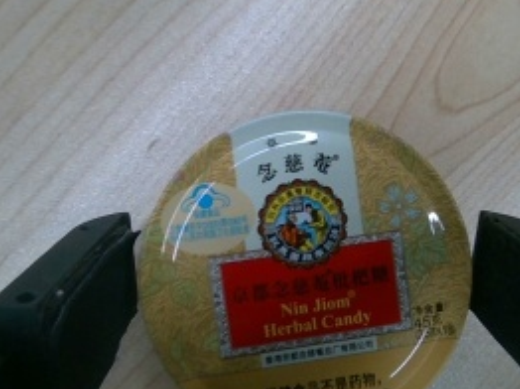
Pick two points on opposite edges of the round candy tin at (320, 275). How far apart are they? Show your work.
Actual size ≈ 6.1 cm
Opposite edges: (139, 275), (469, 275)
Size in pixels = 469 - 139 = 330 px
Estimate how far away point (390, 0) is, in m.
0.116
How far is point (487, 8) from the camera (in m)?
0.119
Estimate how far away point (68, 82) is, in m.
0.110
